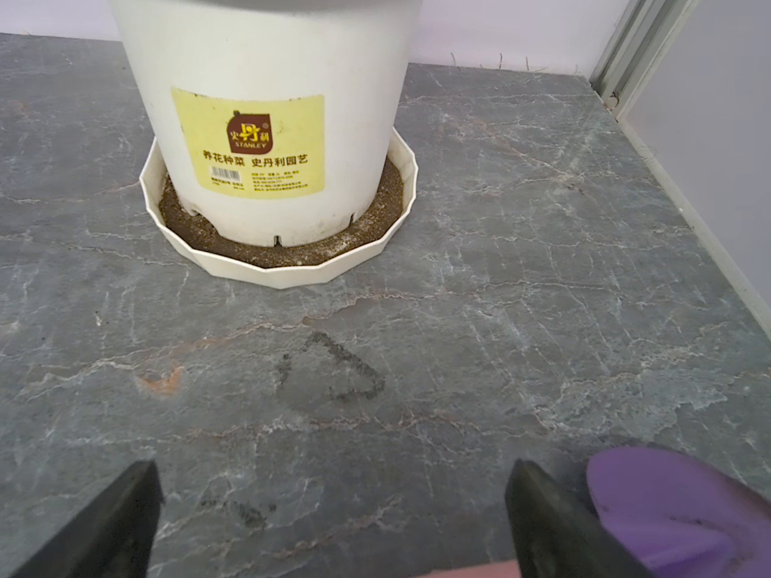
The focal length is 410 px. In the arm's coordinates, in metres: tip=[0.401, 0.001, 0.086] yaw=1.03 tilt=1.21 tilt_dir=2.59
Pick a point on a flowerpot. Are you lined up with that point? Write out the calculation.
Flowerpot: at (267, 59)
Going straight down, the gripper lands at: (324, 549)
Error right in the image ≈ -0.025 m
Error up in the image ≈ 0.114 m
Image right, in the arm's axes = (cos(yaw), sin(yaw)) = (cos(1.03), sin(1.03)) = (0.515, 0.857)
Image up, in the arm's axes = (-sin(yaw), cos(yaw)) = (-0.857, 0.515)
Move = error right × image right + error up × image up = -0.025 × (0.515, 0.857) + 0.114 × (-0.857, 0.515) = (-0.111, 0.037) m
Target = tip + move = (0.401, 0.001) + (-0.111, 0.037) = (0.290, 0.038) m
Length of the move = √((-0.111)² + 0.037²) = 0.117 m
Lined up (within 0.02 m)? 0.117 ≥ 0.02, so no
